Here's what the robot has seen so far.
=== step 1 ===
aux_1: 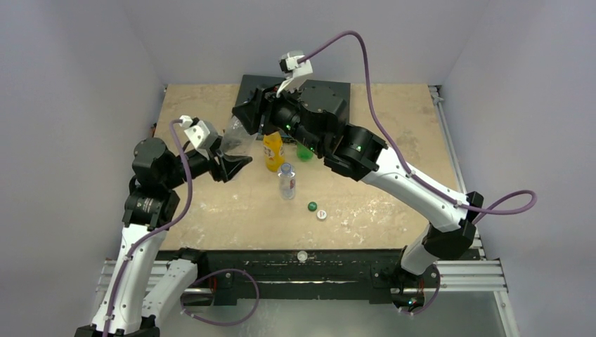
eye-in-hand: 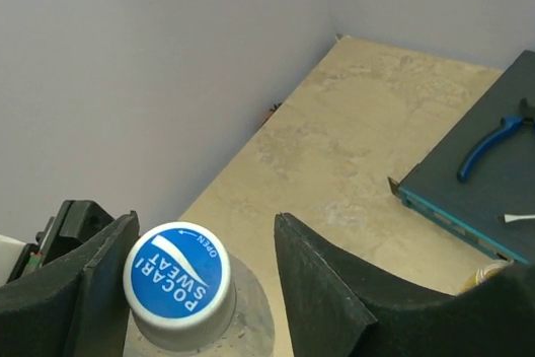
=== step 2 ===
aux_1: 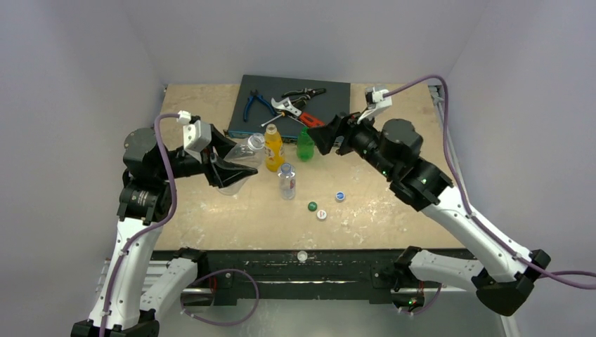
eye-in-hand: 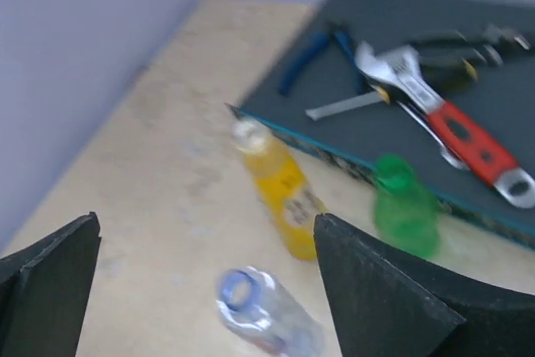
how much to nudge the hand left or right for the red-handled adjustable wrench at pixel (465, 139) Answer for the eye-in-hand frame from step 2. 267 mm right.
